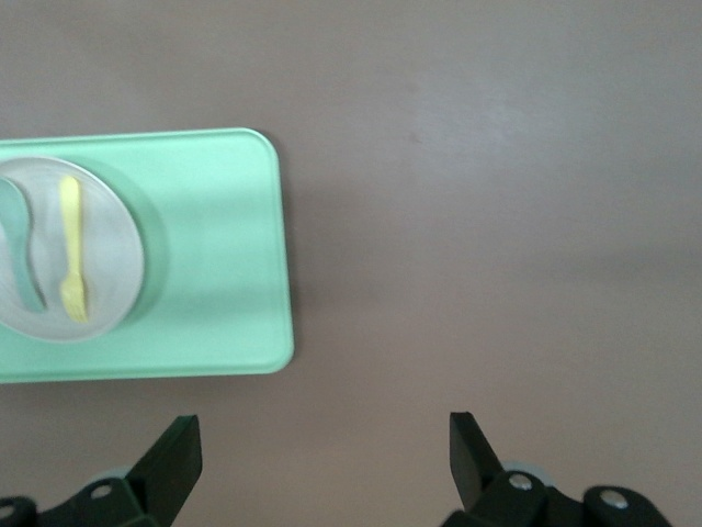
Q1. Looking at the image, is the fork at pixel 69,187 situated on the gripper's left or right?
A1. left

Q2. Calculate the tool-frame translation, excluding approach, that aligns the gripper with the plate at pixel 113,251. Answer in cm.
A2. 24.5 cm left, 4.0 cm up

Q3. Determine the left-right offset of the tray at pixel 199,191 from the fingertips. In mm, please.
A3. 147 mm left

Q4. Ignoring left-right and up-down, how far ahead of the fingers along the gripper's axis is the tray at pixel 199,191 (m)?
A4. 0.292 m

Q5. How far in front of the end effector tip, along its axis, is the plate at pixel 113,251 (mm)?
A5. 299 mm

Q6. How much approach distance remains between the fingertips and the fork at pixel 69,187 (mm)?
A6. 288 mm

